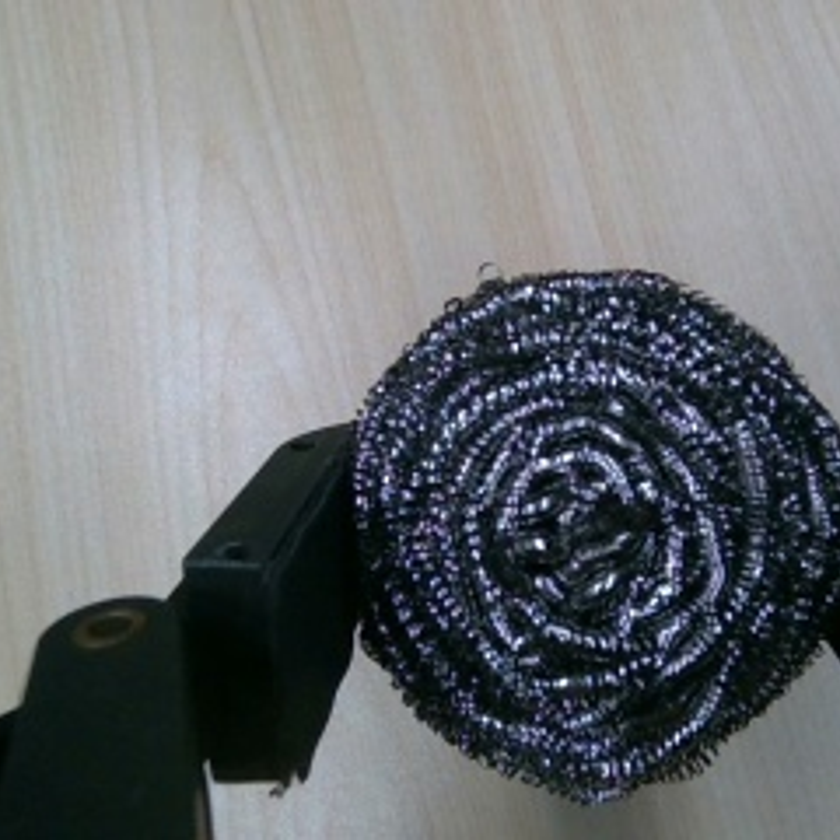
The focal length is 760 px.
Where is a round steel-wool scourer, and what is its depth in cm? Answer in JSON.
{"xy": [607, 481], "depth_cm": 6.6}
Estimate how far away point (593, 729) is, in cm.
6.7
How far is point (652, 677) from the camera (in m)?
0.066
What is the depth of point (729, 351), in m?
0.069
